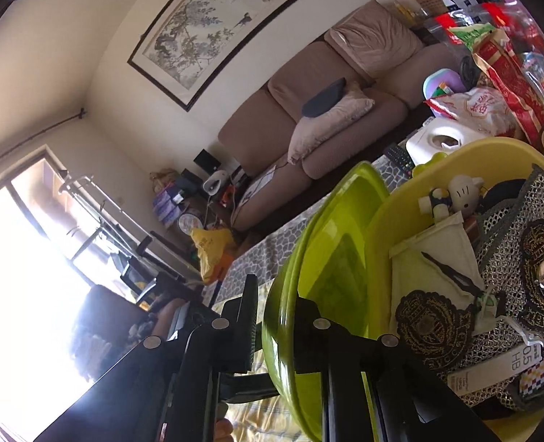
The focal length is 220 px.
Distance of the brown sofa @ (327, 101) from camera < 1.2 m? yes
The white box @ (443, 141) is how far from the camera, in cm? roughly 27.5 cm
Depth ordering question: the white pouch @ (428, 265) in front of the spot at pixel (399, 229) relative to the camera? yes
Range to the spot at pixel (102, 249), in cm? roughly 178.7 cm
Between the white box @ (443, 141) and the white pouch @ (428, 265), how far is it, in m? roughly 0.269 m
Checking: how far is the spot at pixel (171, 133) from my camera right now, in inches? roughly 76.1 in
